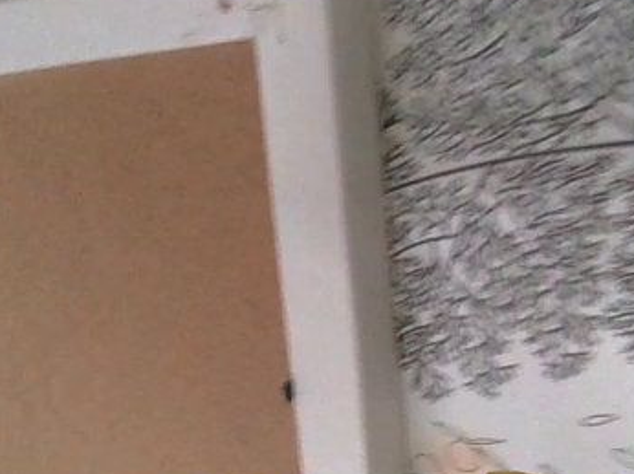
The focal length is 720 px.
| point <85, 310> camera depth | 19.1 centimeters. |
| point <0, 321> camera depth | 21.4 centimeters. |
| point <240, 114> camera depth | 14.2 centimeters. |
